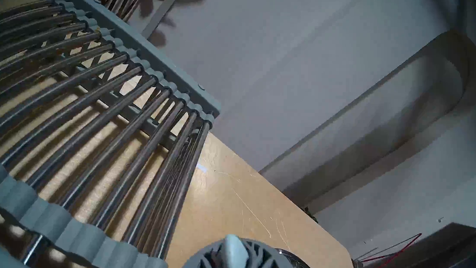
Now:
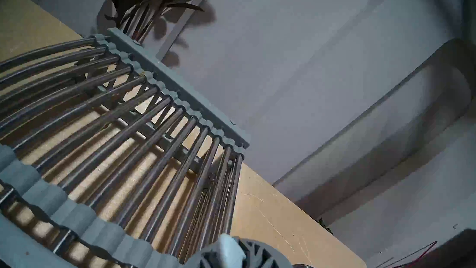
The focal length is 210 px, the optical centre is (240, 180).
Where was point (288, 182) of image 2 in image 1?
[275, 170]
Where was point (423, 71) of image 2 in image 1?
[416, 61]
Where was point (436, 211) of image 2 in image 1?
[423, 203]
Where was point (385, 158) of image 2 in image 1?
[374, 148]
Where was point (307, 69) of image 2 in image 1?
[297, 53]
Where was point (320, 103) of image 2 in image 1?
[310, 89]
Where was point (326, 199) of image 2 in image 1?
[313, 187]
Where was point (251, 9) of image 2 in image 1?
out of view
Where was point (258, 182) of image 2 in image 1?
[235, 162]
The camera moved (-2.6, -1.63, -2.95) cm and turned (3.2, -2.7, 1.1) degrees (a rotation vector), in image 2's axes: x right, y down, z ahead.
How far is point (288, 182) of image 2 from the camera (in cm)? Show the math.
Same point in image 1: (275, 170)
Lens distortion: small
With the camera's turn undone = (275, 170) rotated by (-3.2, 2.7, -1.1) degrees = (285, 181)
Parallax in x = 285 - 288 = -3 px, too small to triangulate
Depth by eye ≈ 204.0 cm
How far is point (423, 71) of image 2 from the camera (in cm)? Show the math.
Same point in image 1: (416, 61)
Lens distortion: too large to triangulate
Depth by eye ≈ 134.1 cm
